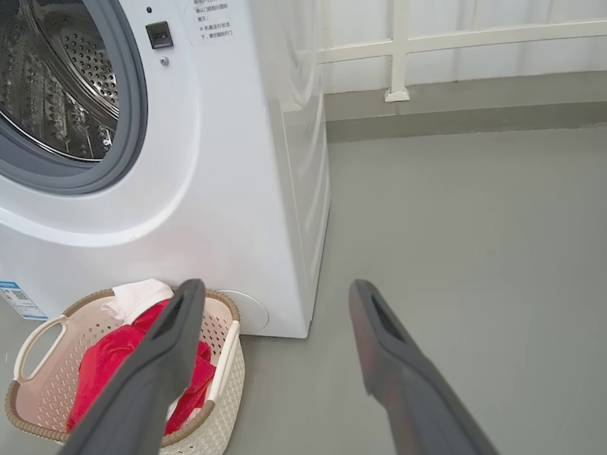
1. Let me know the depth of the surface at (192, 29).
31.9 centimeters.
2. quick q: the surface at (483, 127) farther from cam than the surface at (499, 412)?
Yes.
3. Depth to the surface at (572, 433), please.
46.2 centimeters.
